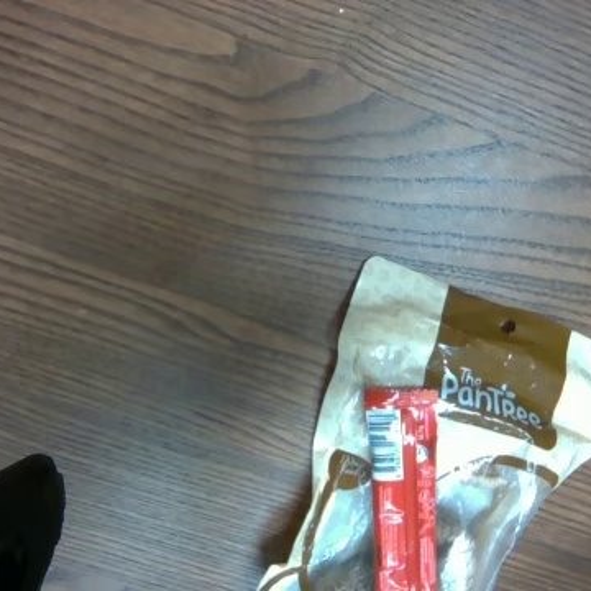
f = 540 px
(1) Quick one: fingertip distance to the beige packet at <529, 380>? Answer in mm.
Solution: About 189 mm from the beige packet at <529, 380>.
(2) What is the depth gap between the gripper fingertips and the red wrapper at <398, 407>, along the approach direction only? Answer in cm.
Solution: Something like 12.7 cm.
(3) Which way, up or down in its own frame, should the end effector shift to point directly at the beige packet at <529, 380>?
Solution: For pointing at the beige packet at <529, 380>, the required vertical shift in the gripper's own frame is down.
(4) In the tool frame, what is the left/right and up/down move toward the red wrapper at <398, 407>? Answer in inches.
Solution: The alignment correction needed for the red wrapper at <398, 407> in the gripper's frame is 1.1 in to the right and 3.2 in down.
